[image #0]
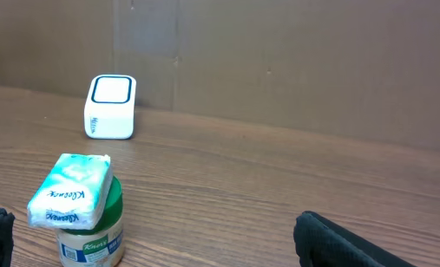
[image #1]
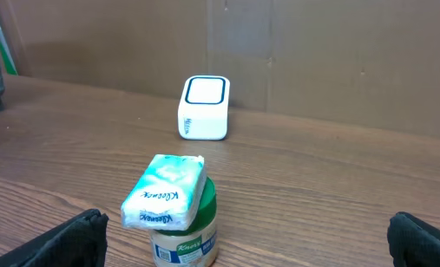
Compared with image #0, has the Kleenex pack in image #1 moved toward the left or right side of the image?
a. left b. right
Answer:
b
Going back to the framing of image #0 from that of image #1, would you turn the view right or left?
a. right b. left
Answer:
a
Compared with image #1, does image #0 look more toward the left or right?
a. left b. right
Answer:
b
